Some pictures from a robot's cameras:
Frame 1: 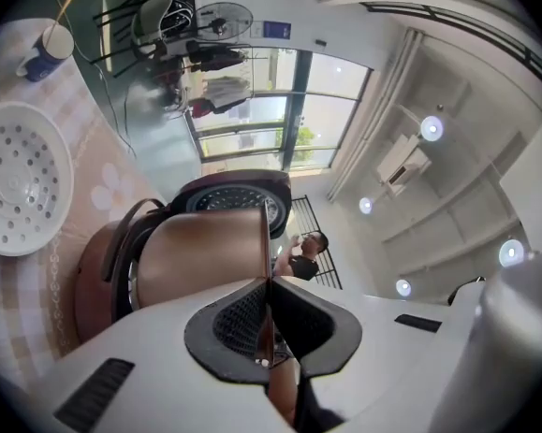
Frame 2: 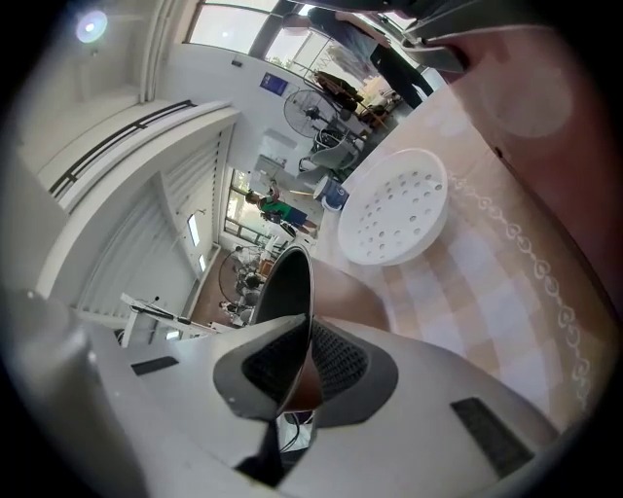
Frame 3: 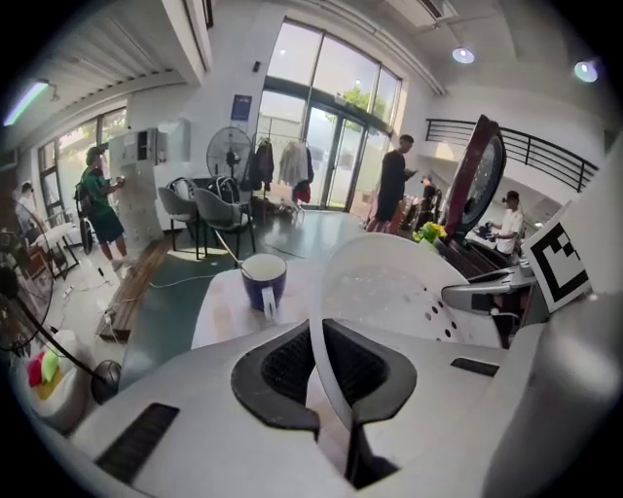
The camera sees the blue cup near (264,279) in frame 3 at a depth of 0.21 metres.
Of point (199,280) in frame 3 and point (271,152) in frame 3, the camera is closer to point (199,280) in frame 3.
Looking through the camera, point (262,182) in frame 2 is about 2.93 metres away.
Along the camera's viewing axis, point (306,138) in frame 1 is 3.68 metres out.
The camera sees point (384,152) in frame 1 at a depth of 3.76 metres.
